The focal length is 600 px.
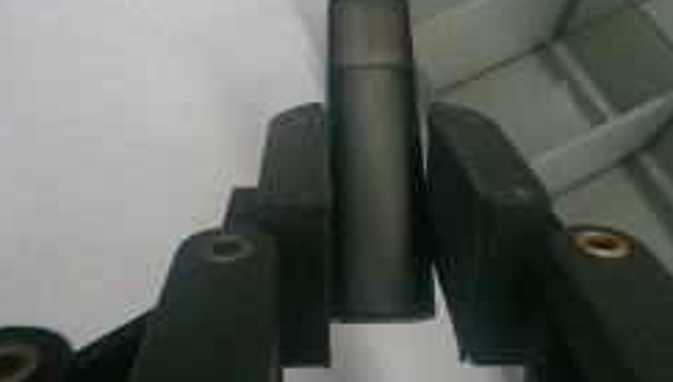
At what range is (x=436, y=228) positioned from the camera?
0.323ft

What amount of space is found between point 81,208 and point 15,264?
26 millimetres

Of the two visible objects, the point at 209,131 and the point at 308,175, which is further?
the point at 209,131

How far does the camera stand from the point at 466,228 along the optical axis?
0.084 m

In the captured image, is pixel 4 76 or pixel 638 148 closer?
pixel 638 148

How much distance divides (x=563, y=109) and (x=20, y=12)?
19.9 cm

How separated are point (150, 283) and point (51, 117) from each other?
2.82 inches

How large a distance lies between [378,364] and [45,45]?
0.162 meters

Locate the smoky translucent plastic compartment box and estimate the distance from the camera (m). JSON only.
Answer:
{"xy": [632, 73], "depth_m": 0.177}

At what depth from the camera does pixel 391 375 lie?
0.169m

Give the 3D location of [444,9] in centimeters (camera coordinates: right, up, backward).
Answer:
(3.8, 6.4, -21.0)

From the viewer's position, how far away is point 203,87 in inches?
8.14

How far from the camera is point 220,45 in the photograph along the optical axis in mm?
213

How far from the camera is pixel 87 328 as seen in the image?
0.178 m

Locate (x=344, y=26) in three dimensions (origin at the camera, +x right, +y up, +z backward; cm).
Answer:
(0.2, 3.5, -12.8)

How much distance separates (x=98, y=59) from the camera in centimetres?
21.3

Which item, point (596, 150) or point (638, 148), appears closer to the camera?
point (596, 150)

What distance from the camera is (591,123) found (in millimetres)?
194
